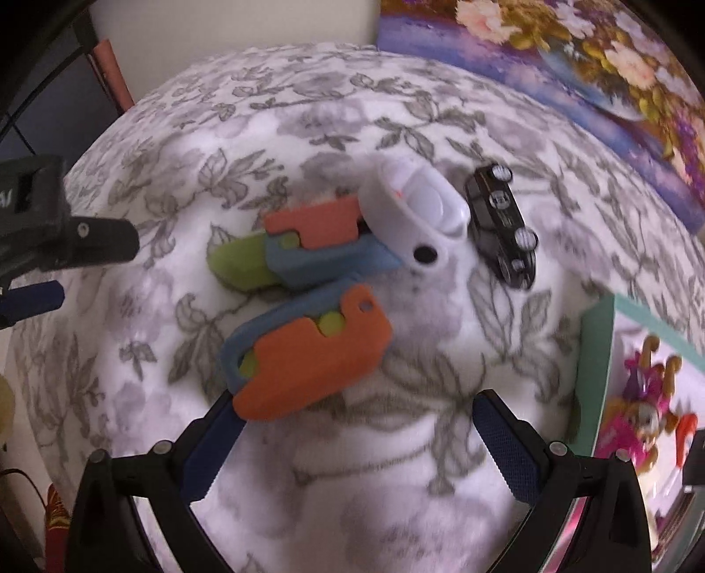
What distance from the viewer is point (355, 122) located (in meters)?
0.181

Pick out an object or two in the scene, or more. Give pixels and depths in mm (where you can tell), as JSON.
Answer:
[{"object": "orange toy", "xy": [308, 366], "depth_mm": 91}, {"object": "teal box", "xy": [594, 352]}, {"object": "flowered blanket", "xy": [396, 485], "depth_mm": 98}]

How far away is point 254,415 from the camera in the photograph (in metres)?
0.089

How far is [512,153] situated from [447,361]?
18.0 cm

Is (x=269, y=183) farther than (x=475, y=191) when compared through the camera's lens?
Yes

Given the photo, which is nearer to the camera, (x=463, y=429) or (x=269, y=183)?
(x=463, y=429)

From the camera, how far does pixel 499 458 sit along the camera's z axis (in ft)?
0.262

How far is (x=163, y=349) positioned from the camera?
0.122 meters

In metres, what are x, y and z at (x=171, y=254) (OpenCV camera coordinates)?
(-0.121, -0.036, 0.144)

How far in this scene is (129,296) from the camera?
5.31 inches

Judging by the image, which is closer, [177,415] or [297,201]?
[177,415]

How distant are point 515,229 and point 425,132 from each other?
0.407 ft

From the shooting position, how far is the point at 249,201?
0.507 ft

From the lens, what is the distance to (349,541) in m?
0.089

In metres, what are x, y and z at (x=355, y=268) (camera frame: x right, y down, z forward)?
(-0.001, -0.019, 0.119)

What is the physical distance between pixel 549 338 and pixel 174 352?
20.1 cm

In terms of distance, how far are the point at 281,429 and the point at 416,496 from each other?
67mm

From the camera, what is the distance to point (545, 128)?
7.38 inches
